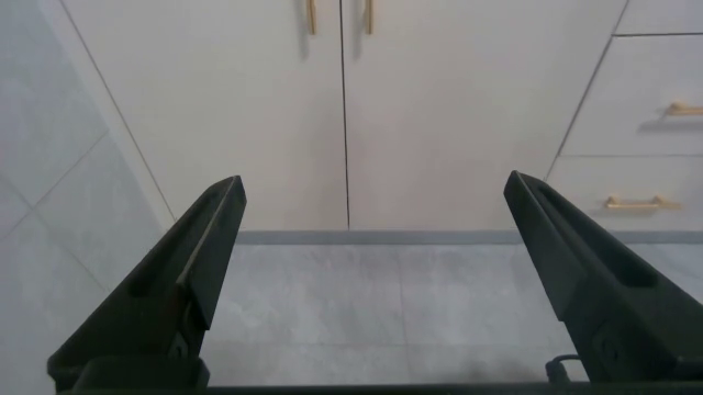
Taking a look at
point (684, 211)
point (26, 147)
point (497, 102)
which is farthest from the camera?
point (684, 211)

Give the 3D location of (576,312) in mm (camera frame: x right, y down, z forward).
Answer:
(57, 28, 89)

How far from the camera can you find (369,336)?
811mm

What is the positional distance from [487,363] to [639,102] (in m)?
0.586

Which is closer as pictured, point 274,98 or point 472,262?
point 274,98

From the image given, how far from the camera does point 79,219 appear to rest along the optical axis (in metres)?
0.584

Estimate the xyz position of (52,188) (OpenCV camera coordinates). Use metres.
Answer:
(-0.444, -0.018, 0.529)

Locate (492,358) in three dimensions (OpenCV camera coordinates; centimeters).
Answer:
(31.5, 34.6, 77.1)

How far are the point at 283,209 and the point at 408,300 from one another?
1.226 feet

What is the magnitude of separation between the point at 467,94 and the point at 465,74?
4.0cm

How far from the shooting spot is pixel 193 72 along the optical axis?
584 millimetres

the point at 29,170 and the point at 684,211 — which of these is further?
the point at 684,211

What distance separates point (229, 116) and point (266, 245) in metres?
0.444

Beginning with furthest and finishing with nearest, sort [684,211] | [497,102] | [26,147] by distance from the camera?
[684,211] → [497,102] → [26,147]

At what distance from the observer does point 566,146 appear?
2.250 feet

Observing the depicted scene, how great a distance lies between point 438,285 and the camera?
0.896 metres

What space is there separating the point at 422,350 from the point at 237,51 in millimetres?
698

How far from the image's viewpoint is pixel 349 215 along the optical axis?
832 mm

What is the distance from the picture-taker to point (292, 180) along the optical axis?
2.468ft

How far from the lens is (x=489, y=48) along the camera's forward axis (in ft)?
1.818

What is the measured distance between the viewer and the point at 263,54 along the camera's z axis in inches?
22.16

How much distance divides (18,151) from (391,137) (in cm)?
56.3

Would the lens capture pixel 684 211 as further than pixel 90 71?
Yes
